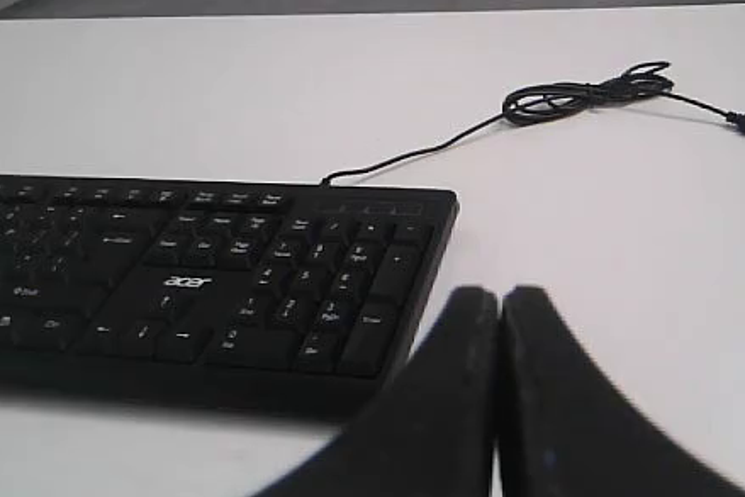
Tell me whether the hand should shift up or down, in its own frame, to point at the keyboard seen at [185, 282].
Down.
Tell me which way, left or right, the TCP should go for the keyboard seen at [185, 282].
Left.
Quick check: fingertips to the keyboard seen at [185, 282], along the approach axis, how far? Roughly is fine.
25 centimetres.
